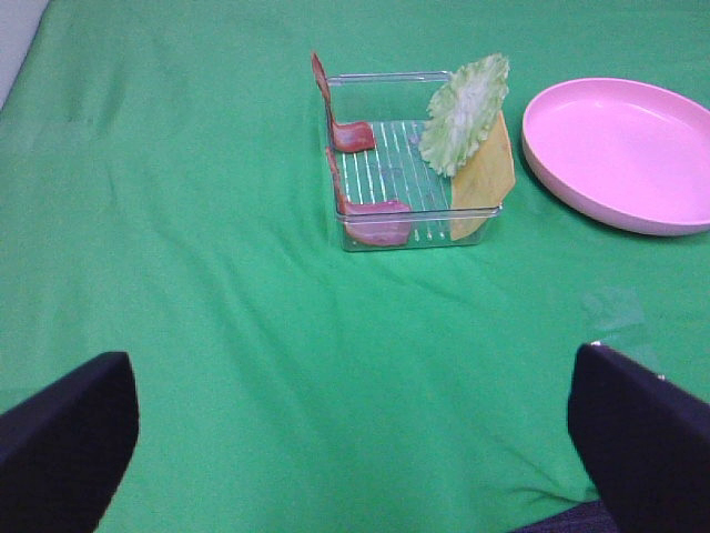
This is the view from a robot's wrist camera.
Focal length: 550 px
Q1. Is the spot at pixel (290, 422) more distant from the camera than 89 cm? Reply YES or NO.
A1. NO.

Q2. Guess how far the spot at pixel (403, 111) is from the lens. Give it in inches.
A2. 22.6 in.

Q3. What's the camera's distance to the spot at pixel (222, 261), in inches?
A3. 17.6 in.

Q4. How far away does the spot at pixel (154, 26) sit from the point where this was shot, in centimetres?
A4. 67.1 cm.

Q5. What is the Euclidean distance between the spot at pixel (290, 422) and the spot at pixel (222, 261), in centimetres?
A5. 14.8 cm.

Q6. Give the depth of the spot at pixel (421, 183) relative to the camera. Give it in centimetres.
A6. 51.5 cm.

